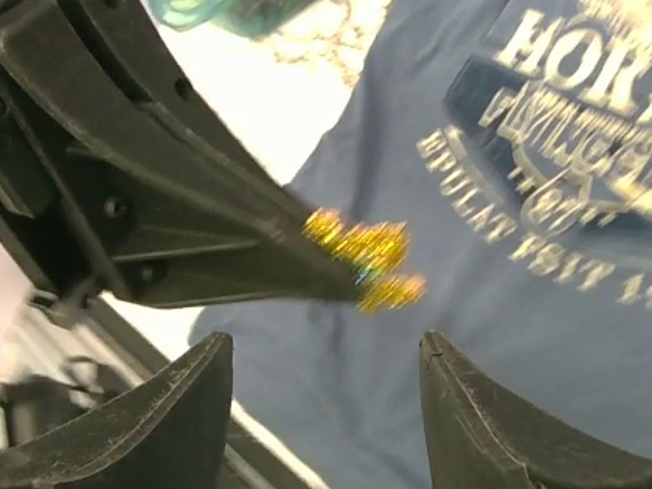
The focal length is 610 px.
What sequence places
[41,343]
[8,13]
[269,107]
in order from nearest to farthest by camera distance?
[8,13] → [269,107] → [41,343]

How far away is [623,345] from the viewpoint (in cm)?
34.4

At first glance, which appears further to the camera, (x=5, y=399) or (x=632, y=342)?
(x=5, y=399)

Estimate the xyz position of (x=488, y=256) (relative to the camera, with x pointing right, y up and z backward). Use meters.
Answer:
(0.110, -0.008, -0.408)

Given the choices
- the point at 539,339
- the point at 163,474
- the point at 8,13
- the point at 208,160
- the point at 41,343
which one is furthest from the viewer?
the point at 41,343

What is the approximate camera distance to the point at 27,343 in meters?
0.743

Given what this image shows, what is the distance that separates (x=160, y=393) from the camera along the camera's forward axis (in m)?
0.104

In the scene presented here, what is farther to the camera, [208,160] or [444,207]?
[444,207]

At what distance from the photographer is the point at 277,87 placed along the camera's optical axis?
57.6 cm

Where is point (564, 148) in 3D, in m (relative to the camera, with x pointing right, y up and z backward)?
(0.155, 0.063, -0.392)

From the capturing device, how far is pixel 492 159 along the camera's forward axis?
0.422 metres

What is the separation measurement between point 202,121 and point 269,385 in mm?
342

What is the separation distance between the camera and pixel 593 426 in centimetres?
34.3

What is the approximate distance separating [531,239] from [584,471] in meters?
0.345

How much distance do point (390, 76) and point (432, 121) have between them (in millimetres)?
55

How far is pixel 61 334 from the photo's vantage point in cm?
70.0

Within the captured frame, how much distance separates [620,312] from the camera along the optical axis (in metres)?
0.350

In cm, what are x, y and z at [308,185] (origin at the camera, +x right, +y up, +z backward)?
(-1.5, 4.9, -51.6)

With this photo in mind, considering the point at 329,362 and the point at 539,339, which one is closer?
the point at 539,339

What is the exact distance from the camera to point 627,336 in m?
0.344

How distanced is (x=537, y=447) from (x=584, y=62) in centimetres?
38.1

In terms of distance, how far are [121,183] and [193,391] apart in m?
0.101

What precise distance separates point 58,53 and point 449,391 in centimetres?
12.7
